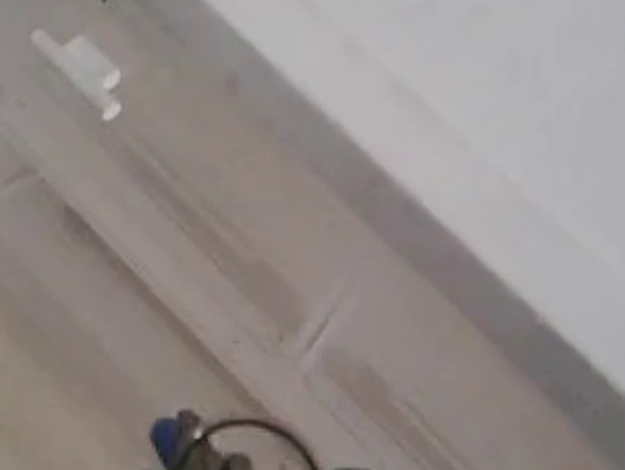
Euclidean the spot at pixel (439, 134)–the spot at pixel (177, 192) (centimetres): 9.8
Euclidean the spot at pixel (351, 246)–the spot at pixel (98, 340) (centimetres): 21.3
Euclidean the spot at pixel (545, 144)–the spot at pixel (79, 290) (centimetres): 26.1
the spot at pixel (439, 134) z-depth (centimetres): 20.8
